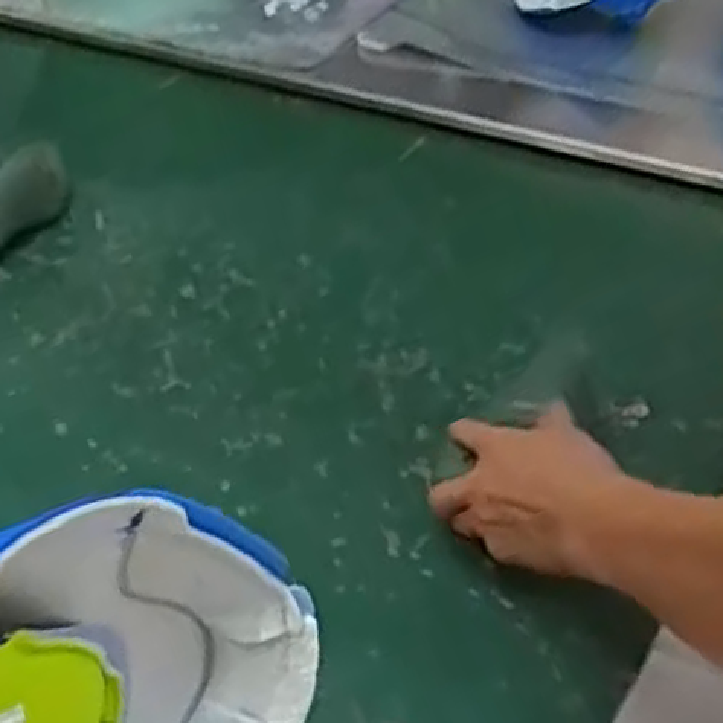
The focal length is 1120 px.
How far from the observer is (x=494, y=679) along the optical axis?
2.162 ft

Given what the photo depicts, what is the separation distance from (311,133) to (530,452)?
2.034ft

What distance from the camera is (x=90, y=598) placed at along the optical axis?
1.009ft

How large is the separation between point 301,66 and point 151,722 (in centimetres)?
103.4

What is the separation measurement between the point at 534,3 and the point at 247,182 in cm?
43.0

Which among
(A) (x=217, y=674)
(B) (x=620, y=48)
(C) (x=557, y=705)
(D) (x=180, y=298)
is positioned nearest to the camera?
(A) (x=217, y=674)

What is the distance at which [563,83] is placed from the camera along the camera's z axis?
1280 mm

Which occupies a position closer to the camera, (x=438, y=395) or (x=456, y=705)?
(x=456, y=705)

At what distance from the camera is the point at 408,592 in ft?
2.316

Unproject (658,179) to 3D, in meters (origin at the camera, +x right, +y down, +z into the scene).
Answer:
(0.280, -0.171, 1.113)

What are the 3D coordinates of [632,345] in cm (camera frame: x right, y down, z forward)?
(22.1, -1.2, 94.9)

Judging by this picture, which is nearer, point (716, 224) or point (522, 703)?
point (522, 703)

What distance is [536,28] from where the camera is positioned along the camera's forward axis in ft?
4.252

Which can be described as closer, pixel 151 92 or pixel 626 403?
pixel 626 403

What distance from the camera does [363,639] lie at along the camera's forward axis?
67.6 centimetres

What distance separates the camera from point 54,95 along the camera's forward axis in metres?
1.374

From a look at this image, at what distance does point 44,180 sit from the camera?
1048 mm

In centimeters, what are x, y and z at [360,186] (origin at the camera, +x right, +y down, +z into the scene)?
(-0.2, -16.9, 111.7)

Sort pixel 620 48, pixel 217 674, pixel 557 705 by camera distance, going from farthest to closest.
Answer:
1. pixel 620 48
2. pixel 557 705
3. pixel 217 674

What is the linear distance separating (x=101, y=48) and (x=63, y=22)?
0.064 m

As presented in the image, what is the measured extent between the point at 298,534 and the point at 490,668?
0.527 ft

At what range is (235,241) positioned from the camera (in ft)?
3.385

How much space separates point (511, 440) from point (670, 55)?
2.307ft
